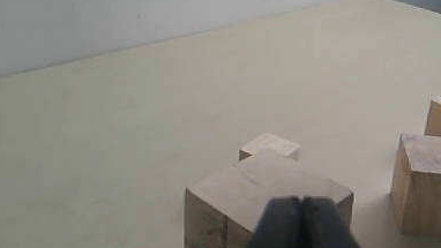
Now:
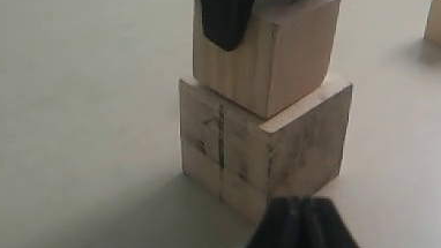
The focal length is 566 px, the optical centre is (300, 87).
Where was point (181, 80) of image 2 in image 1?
[187, 189]
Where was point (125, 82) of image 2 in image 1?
[131, 186]
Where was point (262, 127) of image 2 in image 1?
hidden
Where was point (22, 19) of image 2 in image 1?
[35, 122]
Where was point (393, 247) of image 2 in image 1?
out of view
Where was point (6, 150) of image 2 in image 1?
out of view
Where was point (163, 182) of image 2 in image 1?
out of view
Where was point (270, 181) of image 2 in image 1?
out of view
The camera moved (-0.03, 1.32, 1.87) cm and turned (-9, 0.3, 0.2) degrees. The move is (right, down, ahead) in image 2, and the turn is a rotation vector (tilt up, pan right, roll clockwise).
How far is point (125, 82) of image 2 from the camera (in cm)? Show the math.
Same point in image 1: (131, 186)
Lens distortion: small
With the camera's turn undone = (131, 186) rotated by (9, -0.3, -0.2) degrees = (130, 97)
Shift in y = 97 − 82 = 15 px
Pixels from centre = 97 − 87 = 10 px
Depth = (focal length × move down − pixels from centre × move ahead) / shift = (566 × 1.32 − 10 × 1.87) / 15 = (747.12 − 18.7) / 15 = 728.42 / 15 = 48.6 cm
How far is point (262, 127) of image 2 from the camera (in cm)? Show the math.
Same point in image 1: hidden, so can't triangulate
Estimated depth ≈ 32.1 cm
